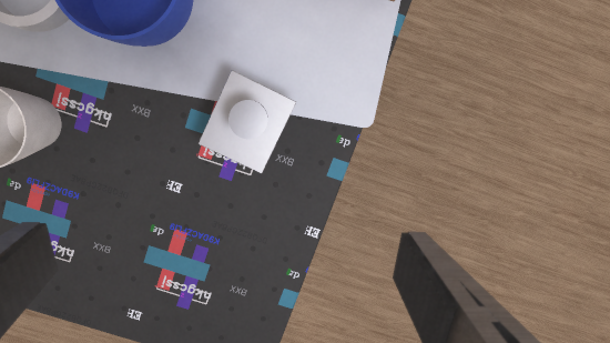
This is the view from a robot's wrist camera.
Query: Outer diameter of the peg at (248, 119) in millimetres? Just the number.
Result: 32
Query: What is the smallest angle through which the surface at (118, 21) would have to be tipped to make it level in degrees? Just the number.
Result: 0
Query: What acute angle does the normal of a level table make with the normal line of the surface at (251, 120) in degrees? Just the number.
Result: 0
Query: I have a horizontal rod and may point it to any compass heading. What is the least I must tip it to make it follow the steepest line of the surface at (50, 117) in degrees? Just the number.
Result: 80
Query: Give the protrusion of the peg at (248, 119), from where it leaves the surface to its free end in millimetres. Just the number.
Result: 28
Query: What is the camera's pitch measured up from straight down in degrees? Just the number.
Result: 13
